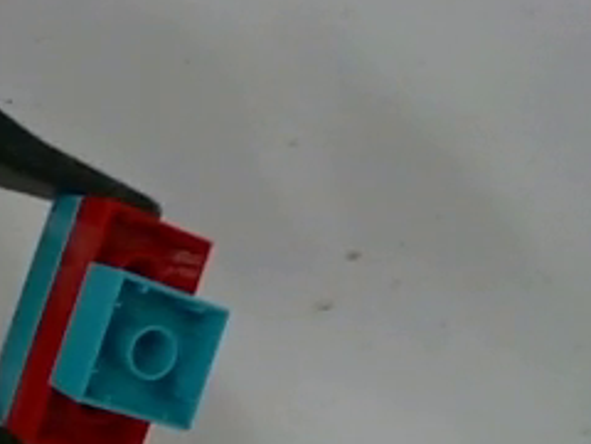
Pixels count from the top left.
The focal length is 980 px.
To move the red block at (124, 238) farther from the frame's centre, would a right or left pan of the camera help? right
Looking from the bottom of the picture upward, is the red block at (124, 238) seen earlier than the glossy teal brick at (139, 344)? no
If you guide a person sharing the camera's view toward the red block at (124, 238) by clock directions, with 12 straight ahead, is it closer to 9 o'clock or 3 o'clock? 9 o'clock
